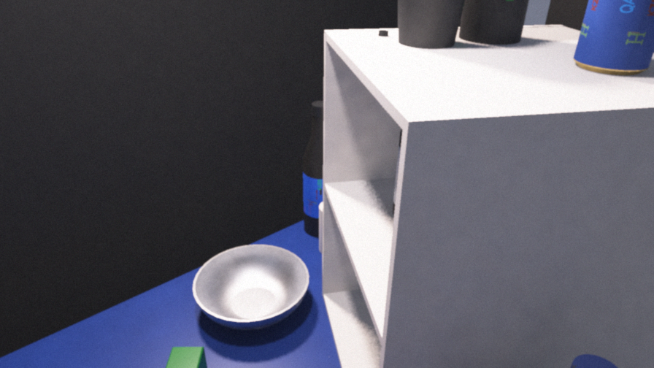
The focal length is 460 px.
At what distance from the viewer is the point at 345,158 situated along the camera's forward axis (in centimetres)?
55.9

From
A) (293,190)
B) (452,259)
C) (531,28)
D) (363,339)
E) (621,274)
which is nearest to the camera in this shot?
(452,259)

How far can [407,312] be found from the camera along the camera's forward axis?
13.10 inches

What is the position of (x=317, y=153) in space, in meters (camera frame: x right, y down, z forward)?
(-0.016, -0.048, 0.723)

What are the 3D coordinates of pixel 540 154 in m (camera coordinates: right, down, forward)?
(0.133, -0.018, 0.286)

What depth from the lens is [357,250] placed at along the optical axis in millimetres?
452

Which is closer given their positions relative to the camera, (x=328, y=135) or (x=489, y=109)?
(x=489, y=109)

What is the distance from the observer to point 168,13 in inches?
27.99

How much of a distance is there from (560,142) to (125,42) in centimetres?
62.7

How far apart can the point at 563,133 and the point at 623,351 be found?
249 millimetres

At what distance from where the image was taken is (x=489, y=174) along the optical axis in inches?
11.27

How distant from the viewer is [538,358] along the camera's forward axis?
1.274ft

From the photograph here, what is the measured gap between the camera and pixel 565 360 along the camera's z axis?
39.7 centimetres

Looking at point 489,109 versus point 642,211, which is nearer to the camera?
point 489,109

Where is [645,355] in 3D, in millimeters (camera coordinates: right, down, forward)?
(290, 156, 417)

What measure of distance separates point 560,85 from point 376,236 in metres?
0.224

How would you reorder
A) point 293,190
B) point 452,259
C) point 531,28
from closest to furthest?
point 452,259
point 531,28
point 293,190

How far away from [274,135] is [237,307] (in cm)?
40.7

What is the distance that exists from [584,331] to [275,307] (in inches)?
15.31

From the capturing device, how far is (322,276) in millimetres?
646

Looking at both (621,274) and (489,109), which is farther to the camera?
(621,274)

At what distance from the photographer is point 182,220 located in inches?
34.28

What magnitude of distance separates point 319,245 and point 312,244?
2.3 cm
